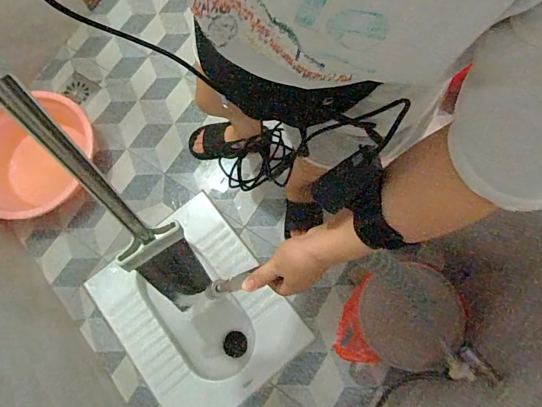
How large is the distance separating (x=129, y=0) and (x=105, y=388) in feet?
3.936

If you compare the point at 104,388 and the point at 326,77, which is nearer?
the point at 326,77

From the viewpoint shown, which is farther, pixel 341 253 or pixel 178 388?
pixel 178 388

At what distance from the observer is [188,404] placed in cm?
112.1

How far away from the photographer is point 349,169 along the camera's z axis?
0.375 metres

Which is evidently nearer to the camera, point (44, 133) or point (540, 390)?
point (44, 133)

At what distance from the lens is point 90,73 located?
1287 millimetres

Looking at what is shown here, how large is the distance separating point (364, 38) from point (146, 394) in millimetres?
1146

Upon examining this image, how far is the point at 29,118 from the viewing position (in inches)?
17.10

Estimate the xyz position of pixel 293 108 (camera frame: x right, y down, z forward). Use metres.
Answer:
(0.026, -0.111, 0.457)

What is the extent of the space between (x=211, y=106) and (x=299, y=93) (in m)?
0.392

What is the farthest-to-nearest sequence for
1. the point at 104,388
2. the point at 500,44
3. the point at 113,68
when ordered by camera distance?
the point at 113,68 > the point at 104,388 > the point at 500,44

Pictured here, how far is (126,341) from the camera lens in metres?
1.131

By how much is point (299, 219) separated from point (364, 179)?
2.505 feet

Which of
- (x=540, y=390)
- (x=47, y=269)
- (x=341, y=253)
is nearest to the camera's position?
(x=341, y=253)

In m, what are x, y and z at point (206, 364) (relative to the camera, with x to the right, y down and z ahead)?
(-0.189, 0.463, 1.219)

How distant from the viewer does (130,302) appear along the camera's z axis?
116.5 centimetres

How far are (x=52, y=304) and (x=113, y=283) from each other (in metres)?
0.160

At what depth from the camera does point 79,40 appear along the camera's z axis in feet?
4.333

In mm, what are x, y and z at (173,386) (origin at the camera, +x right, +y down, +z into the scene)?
(-264, 490, 1142)

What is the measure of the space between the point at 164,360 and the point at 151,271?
1.181ft

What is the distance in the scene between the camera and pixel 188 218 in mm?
1175

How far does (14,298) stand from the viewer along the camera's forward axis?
0.959 meters
